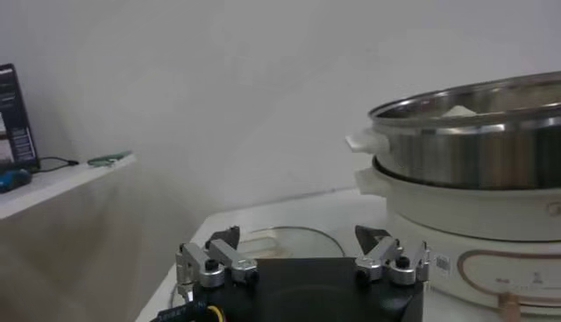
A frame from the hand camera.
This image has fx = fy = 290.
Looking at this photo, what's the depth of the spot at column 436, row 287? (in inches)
13.4 inches
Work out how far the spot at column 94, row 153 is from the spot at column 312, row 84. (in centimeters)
60.2 centimeters
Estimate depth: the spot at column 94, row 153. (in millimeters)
763 millimeters
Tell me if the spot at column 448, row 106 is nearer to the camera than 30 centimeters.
no
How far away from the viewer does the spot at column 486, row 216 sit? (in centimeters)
27.9 centimeters
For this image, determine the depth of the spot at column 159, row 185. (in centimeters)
77.4 centimeters
